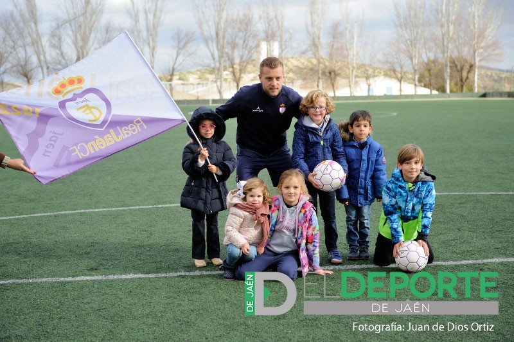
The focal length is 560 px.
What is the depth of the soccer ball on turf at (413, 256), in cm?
494.9
